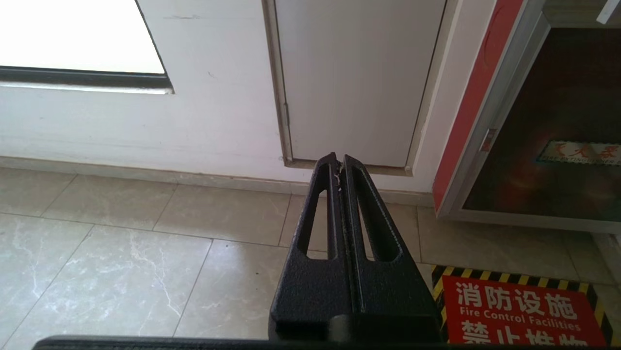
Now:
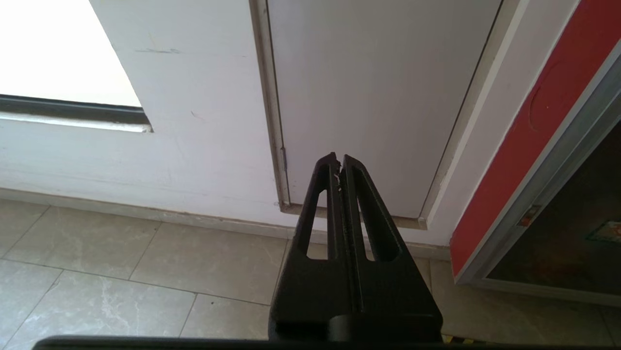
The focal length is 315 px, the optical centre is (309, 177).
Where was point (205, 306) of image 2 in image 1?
[221, 248]
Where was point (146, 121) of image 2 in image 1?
[169, 85]
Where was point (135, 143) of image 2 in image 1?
[158, 106]
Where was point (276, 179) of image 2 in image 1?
[280, 134]
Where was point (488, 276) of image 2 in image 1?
[463, 207]
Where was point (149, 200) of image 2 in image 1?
[167, 162]
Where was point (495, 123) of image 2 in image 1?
[459, 68]
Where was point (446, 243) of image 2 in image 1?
[430, 189]
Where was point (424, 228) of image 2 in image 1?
[410, 175]
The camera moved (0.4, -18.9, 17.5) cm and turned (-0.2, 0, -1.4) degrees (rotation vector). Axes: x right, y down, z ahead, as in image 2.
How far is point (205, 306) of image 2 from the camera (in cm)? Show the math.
Match in image 1: (221, 248)
Lens distortion: small
Corrected for the turn = (221, 248) rotated by (0.2, 0, 1.4) degrees = (219, 245)
Parallax in y = 245 − 306 = -61 px
Pixels from centre = 245 − 177 = 68 px
Depth = (focal length × move down − pixels from centre × move ahead) ÷ parallax = (315 × (-18.9) − 68 × 17.5) ÷ (-61) = (-5953.5 − 1190) ÷ (-61) = -7143.5 ÷ (-61) = 117.1 cm
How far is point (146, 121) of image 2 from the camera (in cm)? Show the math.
Match in image 1: (169, 85)
Lens distortion: small
Corrected for the turn = (169, 85) rotated by (0.2, 0, 1.4) degrees = (171, 80)
Parallax in y = 80 − 121 = -41 px
Pixels from centre = 80 − 177 = -97 px
Depth = (focal length × move down − pixels from centre × move ahead) ÷ parallax = (315 × (-18.9) − (-97) × 17.5) ÷ (-41) = (-5953.5 − (-1697.5)) ÷ (-41) = -4256 ÷ (-41) = 103.8 cm
